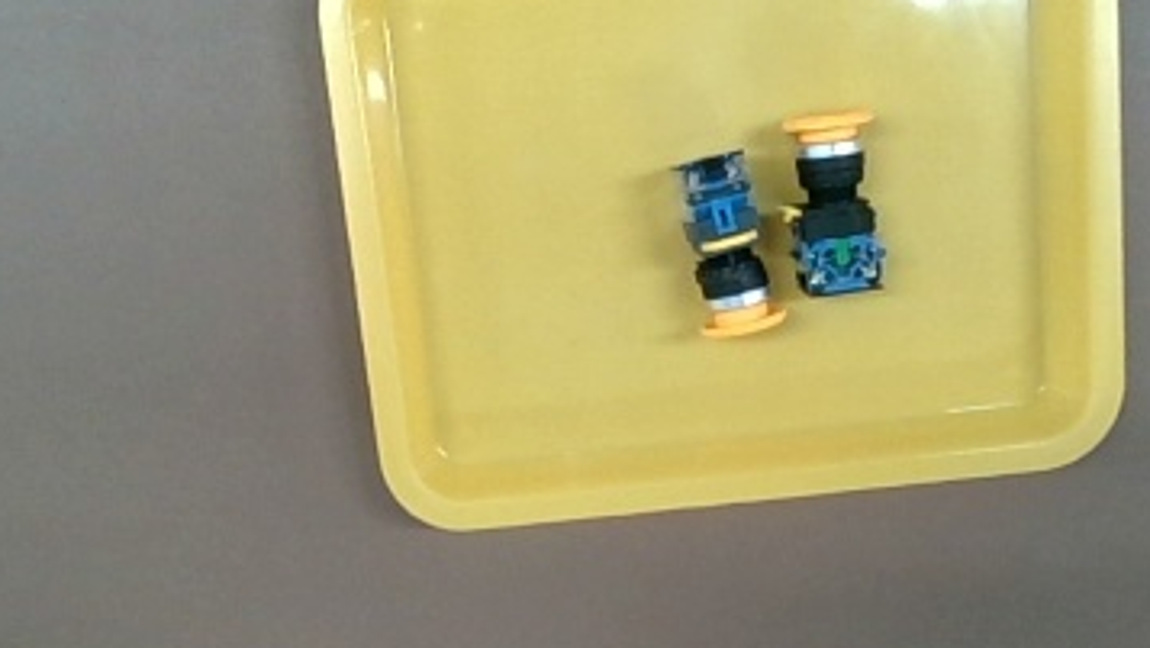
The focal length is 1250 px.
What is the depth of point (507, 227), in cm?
57.0
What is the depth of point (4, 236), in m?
0.575
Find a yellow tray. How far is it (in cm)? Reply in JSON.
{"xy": [533, 59], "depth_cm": 55.4}
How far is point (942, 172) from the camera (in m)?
0.559
